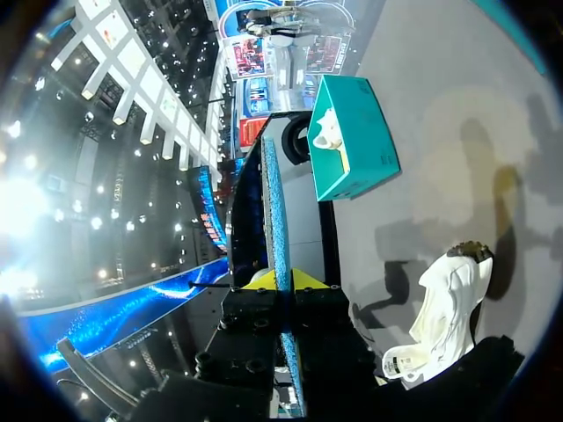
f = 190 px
Of the two, point [175, 316] and point [392, 291], which is closest to the camera?
point [392, 291]

does point [208, 228] sit further than 300 cm away from the lens
yes

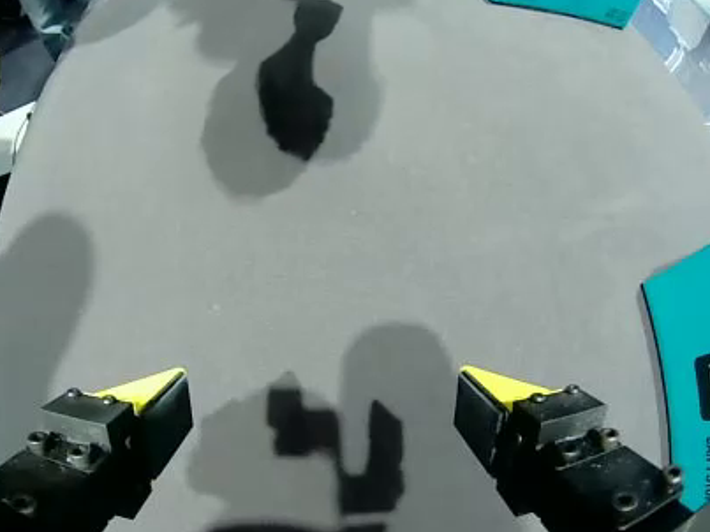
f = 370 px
Of the two, point [573, 20] and point [536, 325], which is closest to the camera?
point [536, 325]

does point [249, 103] sit further than 20 cm away from the lens
yes

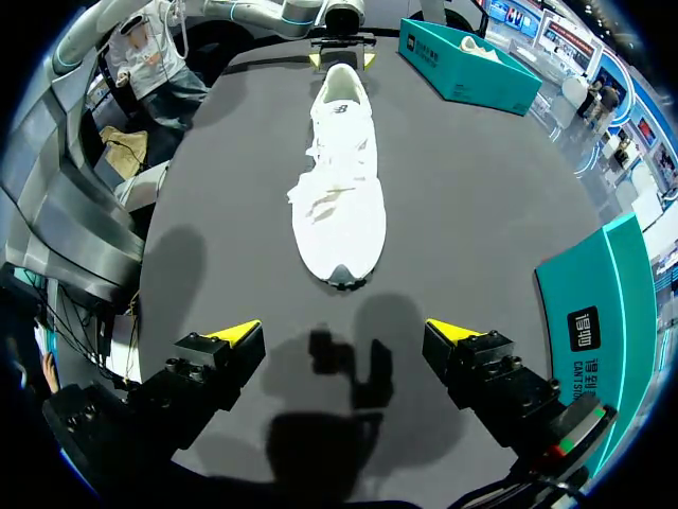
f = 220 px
Of the two, point [320, 245] and point [464, 246], which is closest to the camera?
point [320, 245]

does point [214, 276] sit further than 40 cm away from the lens
no

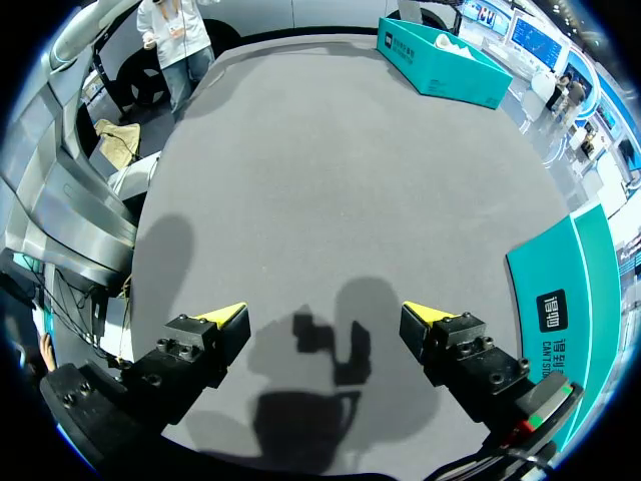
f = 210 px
does point [385, 226] sit further than 60 cm away from the lens
no

